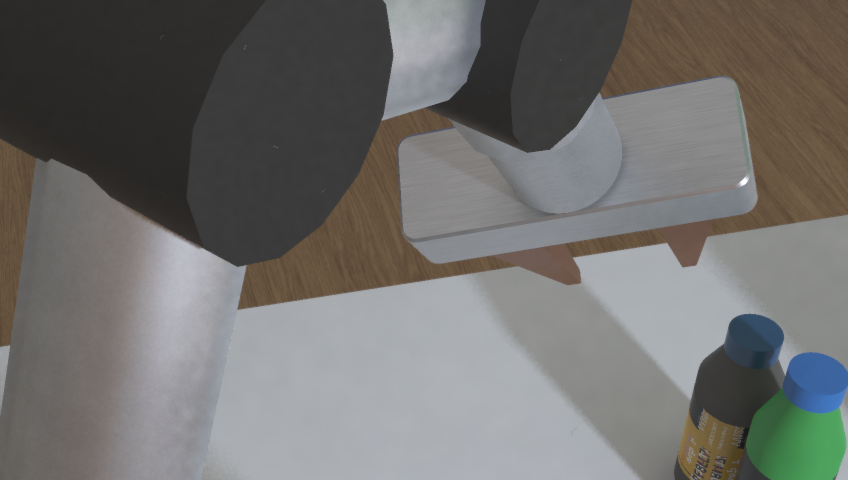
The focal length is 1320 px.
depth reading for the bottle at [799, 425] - 0.661 m
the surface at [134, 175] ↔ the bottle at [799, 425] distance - 0.466 m
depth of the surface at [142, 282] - 0.307 m
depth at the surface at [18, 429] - 0.331 m
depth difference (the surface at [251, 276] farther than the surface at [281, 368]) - 1.459 m
